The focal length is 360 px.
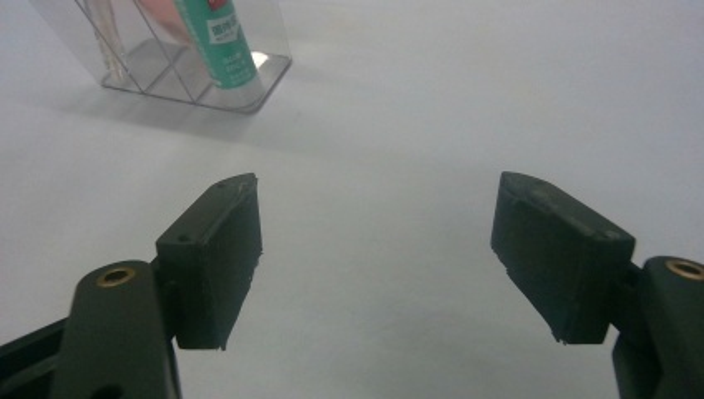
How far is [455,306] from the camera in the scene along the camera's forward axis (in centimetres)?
14.3

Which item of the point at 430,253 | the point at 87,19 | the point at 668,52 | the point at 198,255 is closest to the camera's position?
the point at 198,255

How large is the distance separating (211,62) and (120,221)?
0.095 metres

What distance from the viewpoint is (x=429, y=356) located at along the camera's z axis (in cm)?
13.4

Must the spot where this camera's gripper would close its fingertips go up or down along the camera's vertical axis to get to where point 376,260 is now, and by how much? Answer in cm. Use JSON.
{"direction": "down", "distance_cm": 2.0}

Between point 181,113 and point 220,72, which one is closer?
point 220,72

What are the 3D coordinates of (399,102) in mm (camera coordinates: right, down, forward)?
(28, -57, 212)

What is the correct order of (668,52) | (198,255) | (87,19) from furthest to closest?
(668,52) > (87,19) > (198,255)

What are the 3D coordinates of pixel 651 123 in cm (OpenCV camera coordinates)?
(15.6, -3.9, 18.6)

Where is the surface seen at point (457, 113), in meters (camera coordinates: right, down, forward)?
(0.060, -0.048, 0.203)

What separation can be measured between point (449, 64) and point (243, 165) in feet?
0.465

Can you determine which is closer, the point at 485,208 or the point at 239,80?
the point at 485,208

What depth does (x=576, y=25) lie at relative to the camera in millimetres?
238

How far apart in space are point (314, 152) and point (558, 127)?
131mm

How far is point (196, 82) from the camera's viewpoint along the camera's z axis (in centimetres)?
20.8

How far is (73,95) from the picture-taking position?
24.6 centimetres

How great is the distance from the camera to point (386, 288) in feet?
0.491

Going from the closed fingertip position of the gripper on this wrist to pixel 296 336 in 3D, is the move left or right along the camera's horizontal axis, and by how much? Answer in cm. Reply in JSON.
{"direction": "left", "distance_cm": 3.1}

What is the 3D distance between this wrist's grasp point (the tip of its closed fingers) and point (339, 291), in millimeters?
52

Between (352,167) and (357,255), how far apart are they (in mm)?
50

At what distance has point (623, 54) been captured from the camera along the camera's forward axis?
218 mm

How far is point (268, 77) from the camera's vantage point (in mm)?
219

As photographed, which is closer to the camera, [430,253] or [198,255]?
[198,255]

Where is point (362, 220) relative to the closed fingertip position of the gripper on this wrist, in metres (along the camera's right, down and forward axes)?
(-0.004, 0.003, 0.057)

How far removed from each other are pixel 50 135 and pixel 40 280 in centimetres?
10.6

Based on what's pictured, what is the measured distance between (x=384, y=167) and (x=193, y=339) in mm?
132

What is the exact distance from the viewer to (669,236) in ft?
0.496
